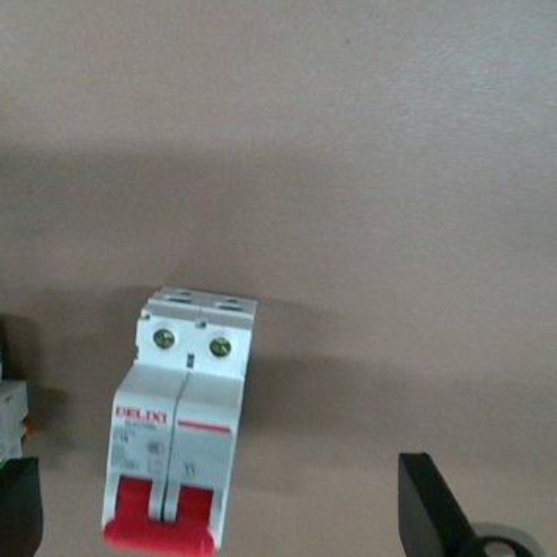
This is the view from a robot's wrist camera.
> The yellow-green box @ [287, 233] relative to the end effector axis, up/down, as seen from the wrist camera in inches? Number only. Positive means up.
No yellow-green box visible.
